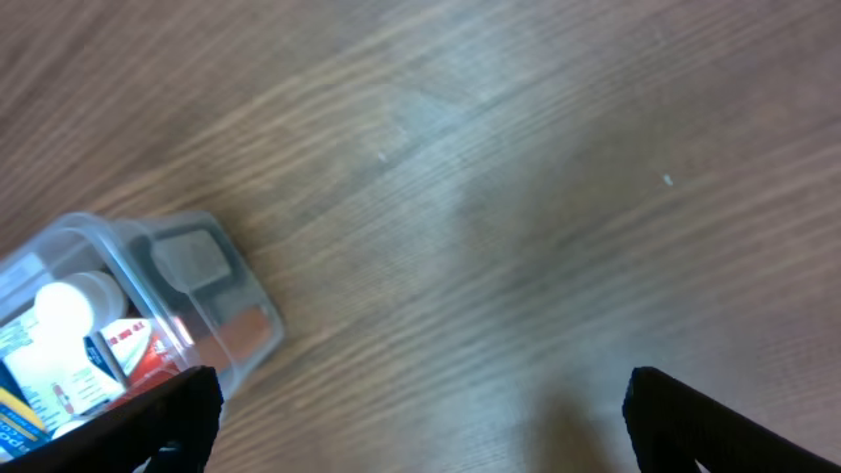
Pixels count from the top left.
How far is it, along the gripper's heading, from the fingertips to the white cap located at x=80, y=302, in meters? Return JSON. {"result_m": 0.094}
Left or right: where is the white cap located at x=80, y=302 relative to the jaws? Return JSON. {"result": "left"}
